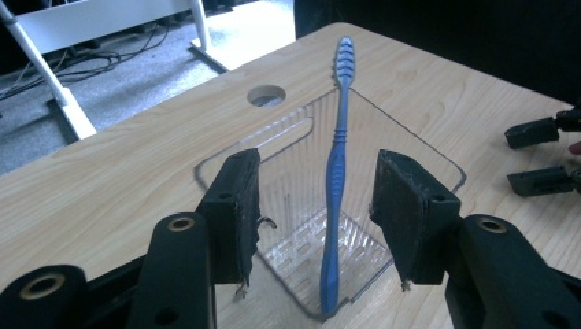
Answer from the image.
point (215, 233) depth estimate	7cm
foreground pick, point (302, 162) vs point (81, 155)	point (302, 162)
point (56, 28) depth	117cm
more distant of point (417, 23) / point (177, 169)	point (417, 23)
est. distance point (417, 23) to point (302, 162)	126cm
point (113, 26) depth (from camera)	128cm
